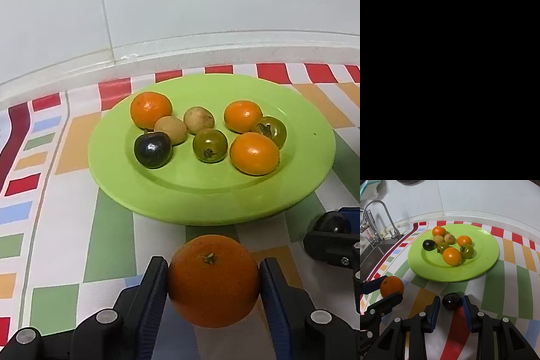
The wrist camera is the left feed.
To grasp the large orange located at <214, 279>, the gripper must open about 3.7 centimetres.
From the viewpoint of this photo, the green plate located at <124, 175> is 20.7 centimetres away.
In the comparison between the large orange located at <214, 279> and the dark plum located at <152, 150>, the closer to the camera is the large orange.
